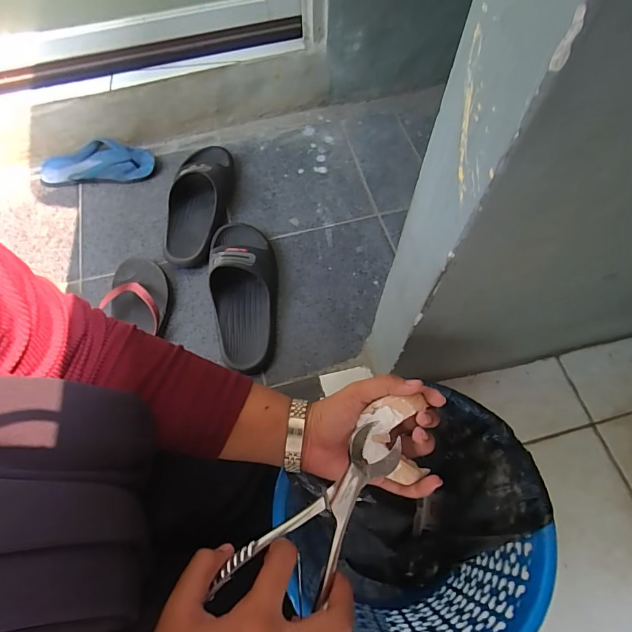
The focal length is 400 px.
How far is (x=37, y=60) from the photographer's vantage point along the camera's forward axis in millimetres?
757

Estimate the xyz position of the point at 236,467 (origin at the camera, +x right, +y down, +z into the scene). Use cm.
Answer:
(-9.9, 18.9, 50.4)

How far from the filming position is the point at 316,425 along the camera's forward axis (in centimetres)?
34.0

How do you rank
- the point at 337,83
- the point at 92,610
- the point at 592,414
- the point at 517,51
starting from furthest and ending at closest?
the point at 337,83 → the point at 592,414 → the point at 517,51 → the point at 92,610

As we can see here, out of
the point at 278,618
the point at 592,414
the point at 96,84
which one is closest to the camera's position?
the point at 278,618

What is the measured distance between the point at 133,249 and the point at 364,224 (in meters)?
0.455

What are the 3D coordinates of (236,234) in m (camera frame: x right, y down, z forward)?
(-0.150, -0.155, 0.762)

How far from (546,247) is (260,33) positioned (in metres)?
0.772

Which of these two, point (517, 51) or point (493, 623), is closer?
point (517, 51)

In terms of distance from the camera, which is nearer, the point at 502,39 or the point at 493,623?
the point at 502,39

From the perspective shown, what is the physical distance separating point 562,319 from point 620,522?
310 millimetres

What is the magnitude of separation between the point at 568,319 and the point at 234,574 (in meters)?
0.505

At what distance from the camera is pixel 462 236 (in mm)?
292

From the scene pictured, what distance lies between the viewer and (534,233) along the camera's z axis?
0.968 feet

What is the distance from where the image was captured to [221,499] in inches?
19.20

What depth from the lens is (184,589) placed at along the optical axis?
0.249m

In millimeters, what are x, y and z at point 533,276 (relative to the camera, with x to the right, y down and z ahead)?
(197, -36, 365)

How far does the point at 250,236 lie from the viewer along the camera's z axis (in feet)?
2.473

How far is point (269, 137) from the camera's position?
90.8 centimetres

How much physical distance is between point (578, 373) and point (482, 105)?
589 mm

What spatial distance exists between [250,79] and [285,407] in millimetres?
779

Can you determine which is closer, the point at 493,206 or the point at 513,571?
the point at 493,206

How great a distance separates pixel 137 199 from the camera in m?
0.833
